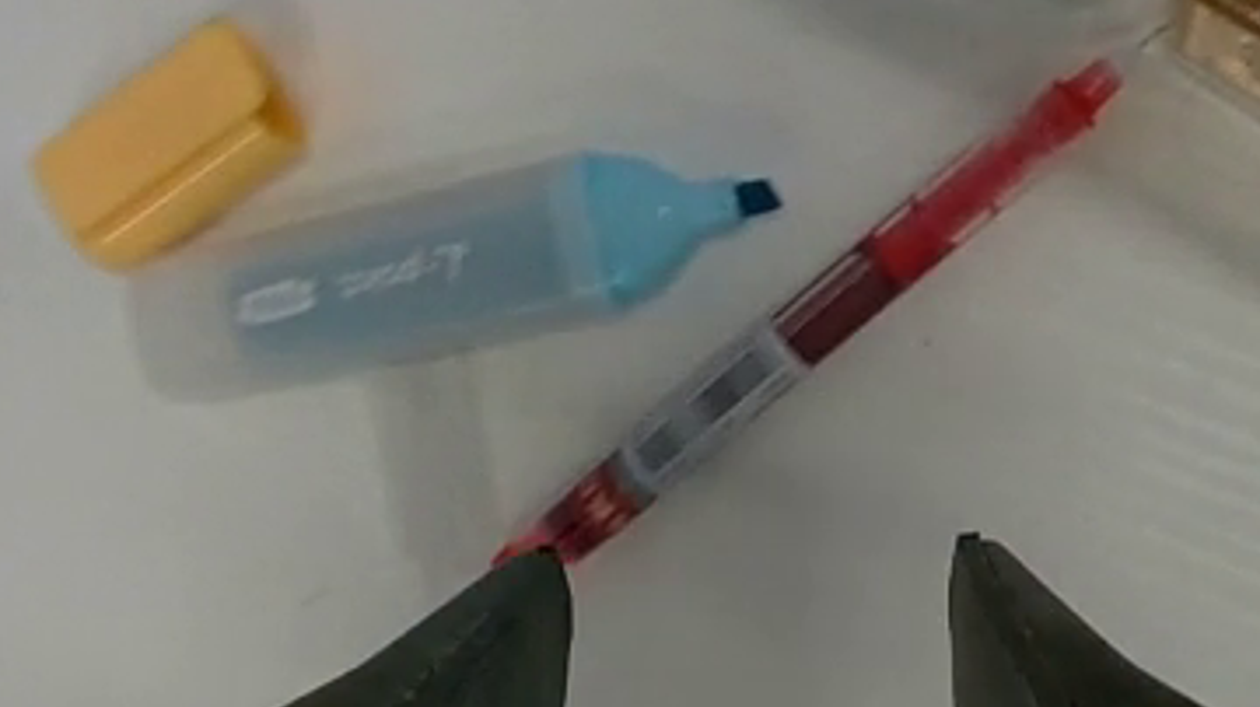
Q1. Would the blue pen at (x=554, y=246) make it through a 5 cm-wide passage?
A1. Yep

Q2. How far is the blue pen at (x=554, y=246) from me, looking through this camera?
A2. 7.7 in

